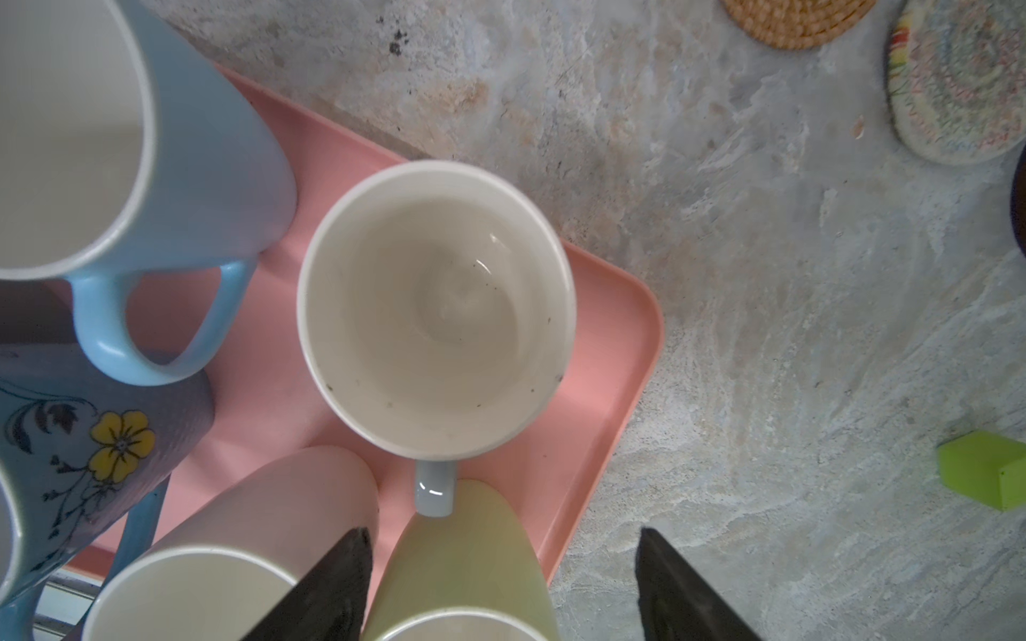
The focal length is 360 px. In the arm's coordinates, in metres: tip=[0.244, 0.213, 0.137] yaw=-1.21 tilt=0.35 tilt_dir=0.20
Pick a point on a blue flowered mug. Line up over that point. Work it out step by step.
Blue flowered mug: at (98, 437)
Spot straight below the gripper: (487, 402)
Offset right in the image ≈ -0.142 m
Offset up in the image ≈ 0.013 m (measured parallel to the ground, though from here the point appears below the landing spot)
Image right, in the arm's axes = (cos(yaw), sin(yaw)) = (cos(-1.21), sin(-1.21)) = (0.353, -0.936)
Image up, in the arm's axes = (-sin(yaw), cos(yaw)) = (0.936, 0.353)
Move = offset right * image right + offset up * image up = -0.142 * (0.353, -0.936) + 0.013 * (0.936, 0.353) = (-0.038, 0.138) m
New position = tip + move = (0.244, 0.213) + (-0.038, 0.138) = (0.206, 0.351) m
Length of the move = sqrt((-0.038)^2 + 0.138^2) = 0.143 m
Lined up to begin with (within 0.02 m)? 0.143 >= 0.02, so no
